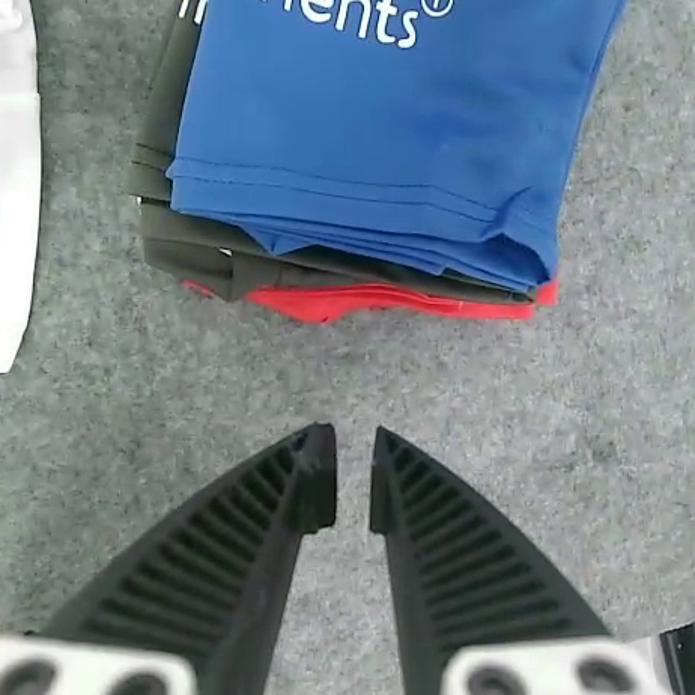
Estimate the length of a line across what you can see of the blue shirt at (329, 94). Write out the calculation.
Actual span ≈ 14.2 cm
Opposite edges: (191, 75), (579, 130)
Span in the image = √((579 - 191)² + (130 - 75)²) = 392 px
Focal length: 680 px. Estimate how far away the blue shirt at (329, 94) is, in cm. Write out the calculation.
Depth = focal length × actual span / span in the image = 680 × 14.2 / 392 = 24.6 cm
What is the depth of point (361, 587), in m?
0.304
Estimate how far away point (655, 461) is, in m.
0.340
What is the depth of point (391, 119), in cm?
24.0
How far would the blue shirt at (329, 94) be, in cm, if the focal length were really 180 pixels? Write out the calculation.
Depth = focal length × actual span / span in the image = 180 × 14.2 / 392 = 6.5 cm
